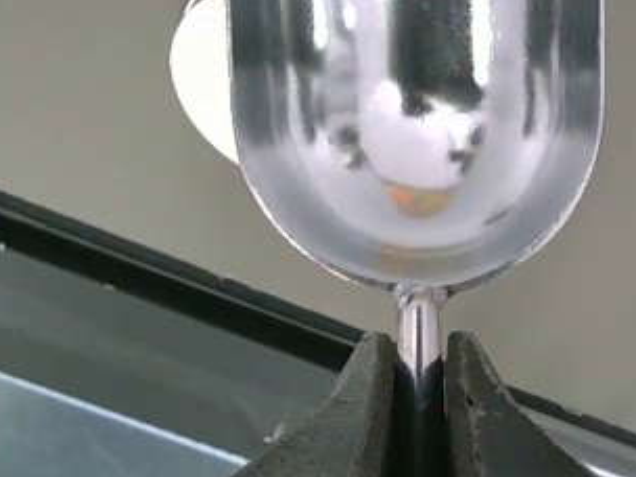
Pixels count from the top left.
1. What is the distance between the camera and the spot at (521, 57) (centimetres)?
10.1 cm
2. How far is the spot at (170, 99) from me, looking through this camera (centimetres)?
31.0 cm
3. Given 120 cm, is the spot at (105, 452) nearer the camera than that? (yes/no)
yes
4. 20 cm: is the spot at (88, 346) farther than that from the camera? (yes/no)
yes
